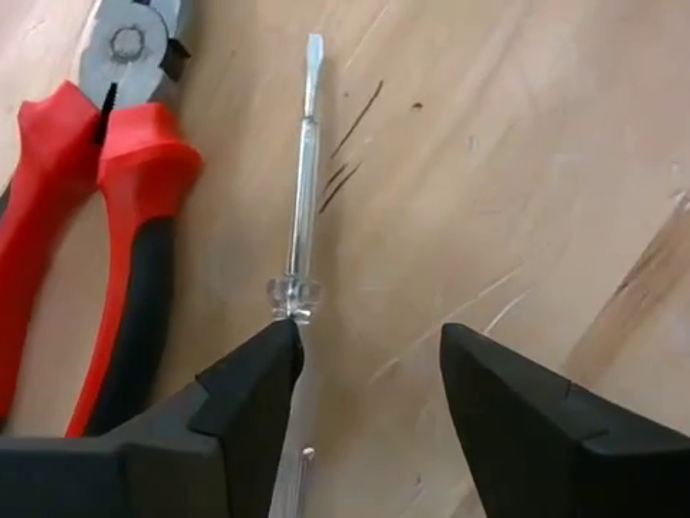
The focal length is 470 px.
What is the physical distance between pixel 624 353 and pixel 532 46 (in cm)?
7.4

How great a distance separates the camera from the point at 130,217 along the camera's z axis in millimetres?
104

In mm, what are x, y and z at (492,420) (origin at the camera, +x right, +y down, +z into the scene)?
(26, 28, 82)

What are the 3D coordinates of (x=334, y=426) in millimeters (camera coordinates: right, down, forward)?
(-3, 41, 114)

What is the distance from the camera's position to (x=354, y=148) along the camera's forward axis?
115mm

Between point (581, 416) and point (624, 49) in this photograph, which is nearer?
point (581, 416)

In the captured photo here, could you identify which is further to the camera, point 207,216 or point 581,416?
point 207,216

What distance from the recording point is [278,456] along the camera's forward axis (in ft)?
0.304

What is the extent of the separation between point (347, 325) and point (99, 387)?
2.31 inches

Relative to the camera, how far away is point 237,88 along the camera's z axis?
11.8 cm

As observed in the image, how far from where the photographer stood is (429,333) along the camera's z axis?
0.113 meters

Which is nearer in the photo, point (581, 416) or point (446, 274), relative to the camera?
point (581, 416)

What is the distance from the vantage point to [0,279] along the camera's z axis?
0.360 ft

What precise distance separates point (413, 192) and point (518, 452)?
0.204 feet

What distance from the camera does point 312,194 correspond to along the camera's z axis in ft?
0.378

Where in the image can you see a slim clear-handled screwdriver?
(306, 158)

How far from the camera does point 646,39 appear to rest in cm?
11.0

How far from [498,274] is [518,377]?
0.124 feet
